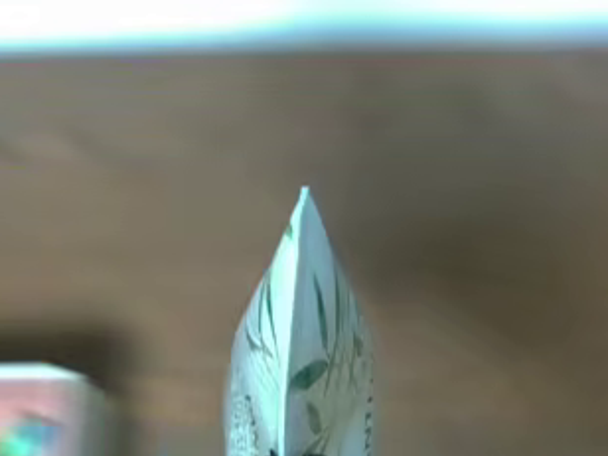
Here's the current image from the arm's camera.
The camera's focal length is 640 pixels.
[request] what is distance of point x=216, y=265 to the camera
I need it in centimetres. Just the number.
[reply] 50.1
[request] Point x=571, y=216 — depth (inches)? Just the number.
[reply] 20.2
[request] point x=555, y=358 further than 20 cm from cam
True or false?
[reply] True.
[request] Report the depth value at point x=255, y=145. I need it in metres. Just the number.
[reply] 0.550
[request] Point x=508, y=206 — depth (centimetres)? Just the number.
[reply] 51.9
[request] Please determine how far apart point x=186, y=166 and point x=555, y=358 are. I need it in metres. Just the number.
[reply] 0.326
